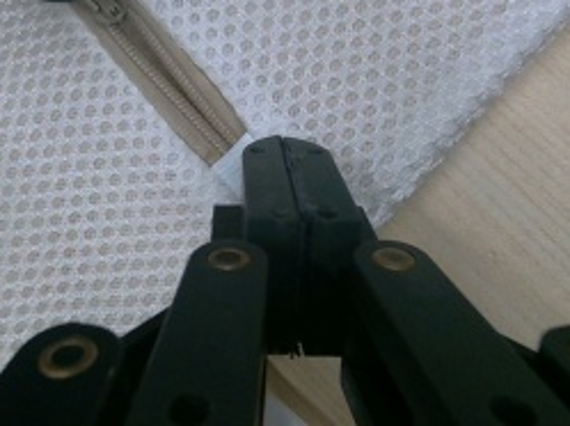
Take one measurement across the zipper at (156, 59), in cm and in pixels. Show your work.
Physical span ≈ 1.4 cm
Edge pixels: (131, 81), (175, 44)
Apparent span = sqrt((175 - 131)^2 + (81 - 44)^2) = 57 px
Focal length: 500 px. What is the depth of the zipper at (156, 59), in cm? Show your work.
Distance = focal length * physical span / apparent span = 500 * 1.4 / 57 = 12.3 cm
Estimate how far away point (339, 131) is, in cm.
11.1
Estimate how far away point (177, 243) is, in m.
0.12
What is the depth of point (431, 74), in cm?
11.0
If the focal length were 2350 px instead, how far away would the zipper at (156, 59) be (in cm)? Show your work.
Distance = focal length * physical span / apparent span = 2350 * 1.4 / 57 = 57.7 cm
